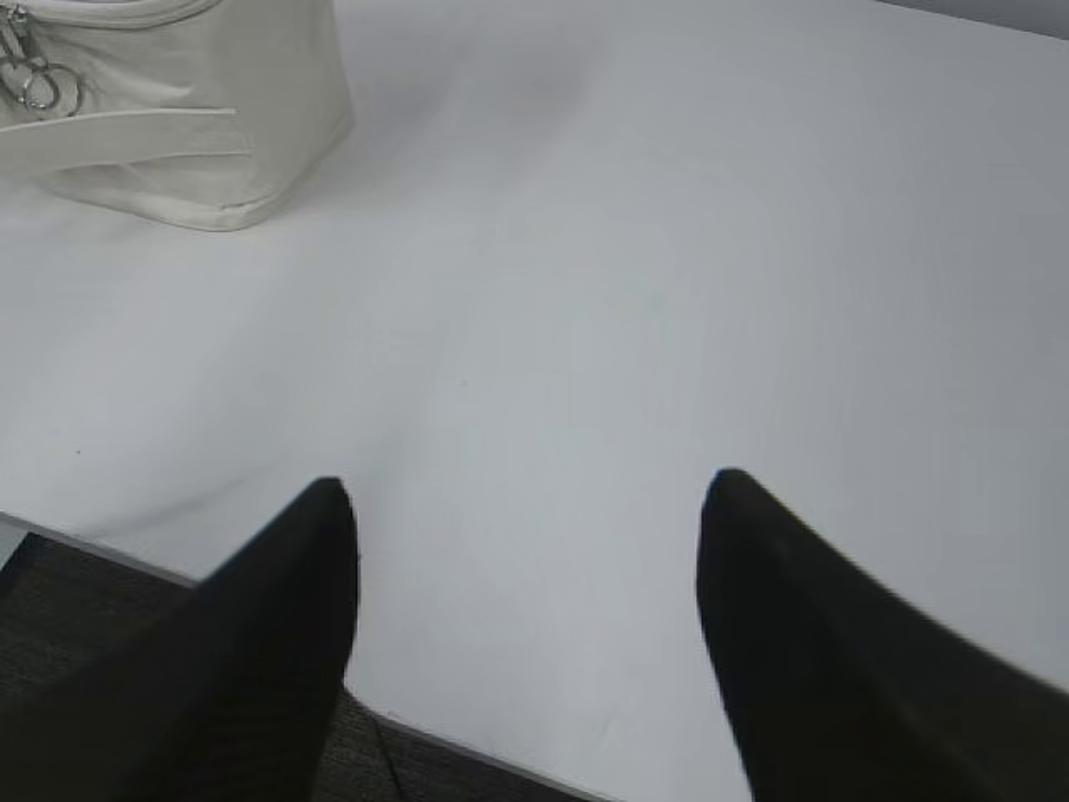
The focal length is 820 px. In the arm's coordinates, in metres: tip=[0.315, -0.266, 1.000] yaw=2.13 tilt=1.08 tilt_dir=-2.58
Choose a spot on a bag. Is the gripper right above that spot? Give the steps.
Bag: pixel (199, 116)
Going straight down, the gripper lands: below the image
Offset right in the image ~ -0.153 m
Offset up in the image ~ 0.287 m
Image right, in the arm's axes = (cos(yaw), sin(yaw)) = (cos(2.13), sin(2.13)) = (-0.531, 0.848)
Image up, in the arm's axes = (-sin(yaw), cos(yaw)) = (-0.848, -0.531)
Move = offset right * image right + offset up * image up = -0.153 * (-0.531, 0.848) + 0.287 * (-0.848, -0.531) = (-0.162, -0.282) m
Target = tip + move = (0.315, -0.266) + (-0.162, -0.282) = (0.153, -0.548) m
Length of the move = sqrt((-0.162)**2 + (-0.282)**2) = 0.325 m
Lined up (within 0.02 m)? 0.325 >= 0.02, so no
